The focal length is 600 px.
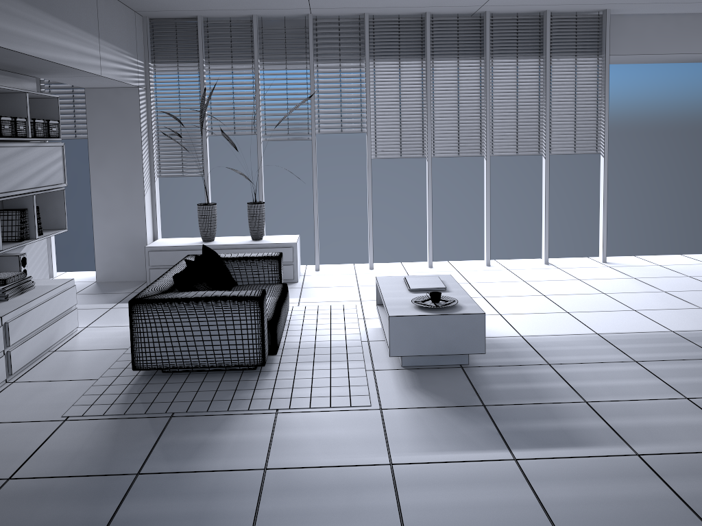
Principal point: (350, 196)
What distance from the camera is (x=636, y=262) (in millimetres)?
7401

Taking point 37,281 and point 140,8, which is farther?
point 140,8

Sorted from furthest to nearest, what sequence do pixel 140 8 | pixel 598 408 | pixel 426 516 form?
pixel 140 8 → pixel 598 408 → pixel 426 516

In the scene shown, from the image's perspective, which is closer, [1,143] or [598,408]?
[598,408]

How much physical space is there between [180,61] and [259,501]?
18.5 ft

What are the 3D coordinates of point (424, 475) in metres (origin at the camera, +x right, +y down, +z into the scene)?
(0.34, 1.30, 2.80)

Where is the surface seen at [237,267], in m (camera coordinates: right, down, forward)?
(-1.01, 0.64, 5.38)

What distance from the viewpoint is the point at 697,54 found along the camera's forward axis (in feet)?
25.1

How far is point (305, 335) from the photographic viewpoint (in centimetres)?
486

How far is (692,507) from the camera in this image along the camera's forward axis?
2516 mm

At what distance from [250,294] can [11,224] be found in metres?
2.29

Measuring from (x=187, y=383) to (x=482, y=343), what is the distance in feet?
6.46

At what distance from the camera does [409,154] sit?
24.1 feet

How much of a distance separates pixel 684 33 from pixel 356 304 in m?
5.43

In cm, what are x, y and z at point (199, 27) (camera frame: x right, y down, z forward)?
(-177, -196, 703)

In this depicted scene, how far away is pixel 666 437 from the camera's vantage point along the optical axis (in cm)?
311

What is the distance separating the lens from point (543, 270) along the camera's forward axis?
23.2 ft

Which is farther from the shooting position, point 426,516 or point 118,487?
point 118,487

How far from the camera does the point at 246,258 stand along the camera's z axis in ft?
17.6

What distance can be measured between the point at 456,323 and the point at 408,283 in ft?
2.78

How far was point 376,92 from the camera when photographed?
7.27 metres

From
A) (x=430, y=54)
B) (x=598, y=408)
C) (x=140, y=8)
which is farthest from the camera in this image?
(x=430, y=54)

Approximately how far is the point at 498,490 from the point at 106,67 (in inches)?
199
